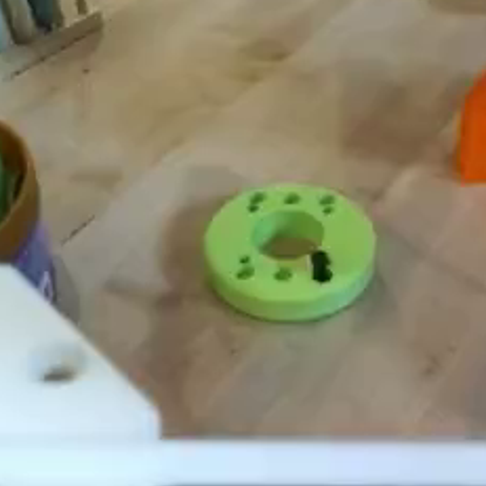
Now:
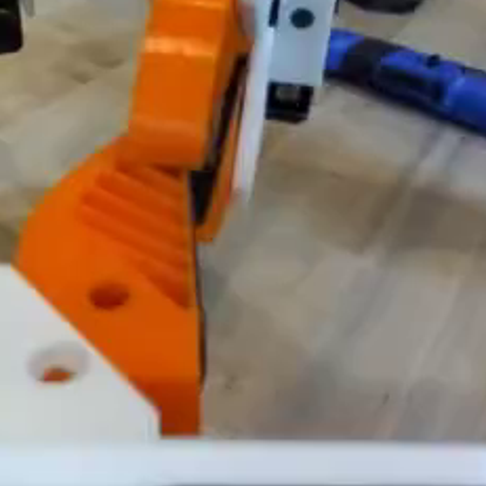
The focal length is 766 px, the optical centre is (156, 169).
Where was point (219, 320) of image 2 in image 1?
[416, 302]
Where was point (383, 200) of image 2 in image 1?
out of view
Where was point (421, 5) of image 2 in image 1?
out of view
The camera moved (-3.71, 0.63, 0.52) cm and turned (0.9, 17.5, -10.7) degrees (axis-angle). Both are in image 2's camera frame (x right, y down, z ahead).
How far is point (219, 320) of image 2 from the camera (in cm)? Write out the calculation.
In image 1: (416, 302)
Lens distortion: small
Corrected for the turn = (416, 302) rotated by (-0.9, -17.5, 10.7) degrees = (146, 330)
Parallax in x = 146 - 219 = -73 px
Pixels from centre = 146 - 156 = -10 px
Depth = (focal length * move right - pixels from centre * move ahead) / parallax = (766 * (-3.71) - (-10) * 0.52) / (-73) = (-2841.86 - (-5.2)) / (-73) = -2836.66 / (-73) = 38.9 cm
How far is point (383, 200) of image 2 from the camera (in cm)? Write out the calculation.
In image 1: out of view, so can't triangulate
Estimated depth ~ 50.3 cm
